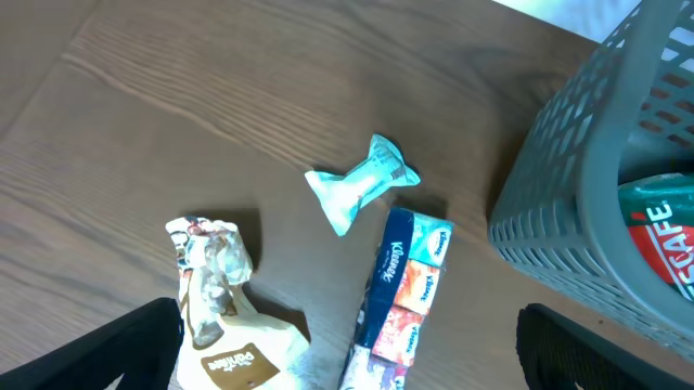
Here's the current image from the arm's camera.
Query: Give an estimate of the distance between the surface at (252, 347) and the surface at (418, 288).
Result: 19.0 cm.
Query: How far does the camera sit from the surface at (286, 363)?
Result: 41.0 cm.
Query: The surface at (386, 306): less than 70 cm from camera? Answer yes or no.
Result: Yes.
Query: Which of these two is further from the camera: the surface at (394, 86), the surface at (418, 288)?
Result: The surface at (394, 86).
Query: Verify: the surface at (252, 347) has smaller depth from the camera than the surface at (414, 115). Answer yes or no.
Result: Yes.
